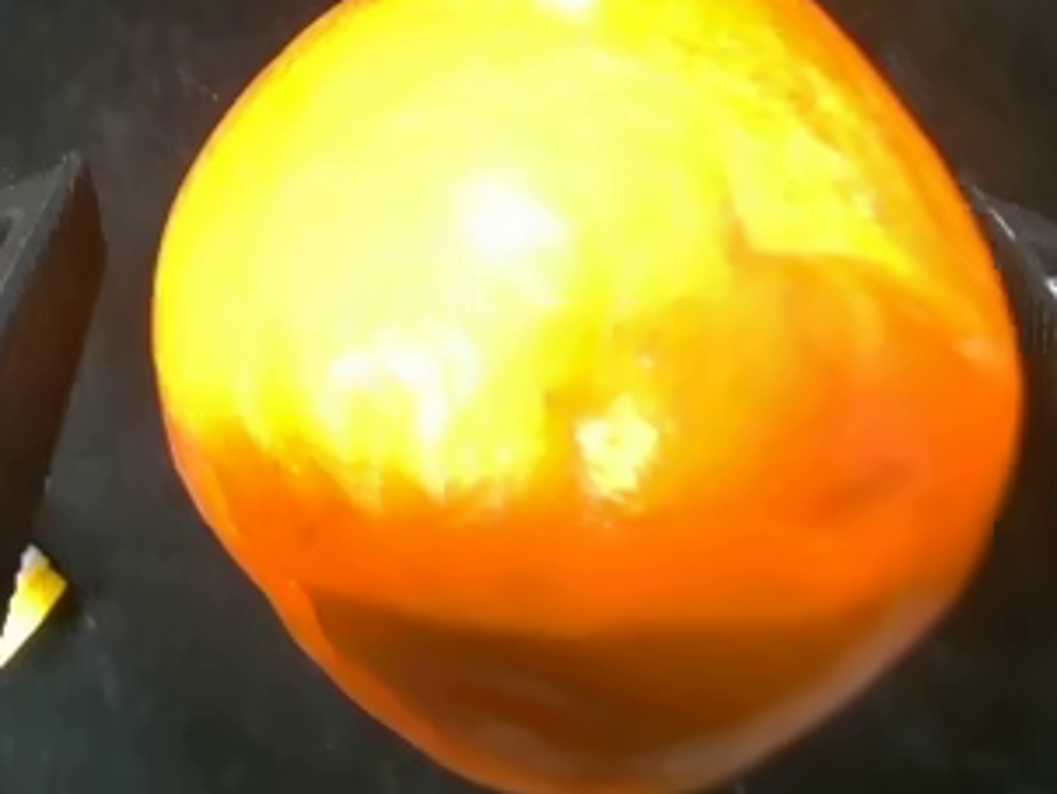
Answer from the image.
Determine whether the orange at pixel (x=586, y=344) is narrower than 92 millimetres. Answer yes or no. yes
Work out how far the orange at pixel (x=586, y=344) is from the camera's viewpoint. 71 millimetres
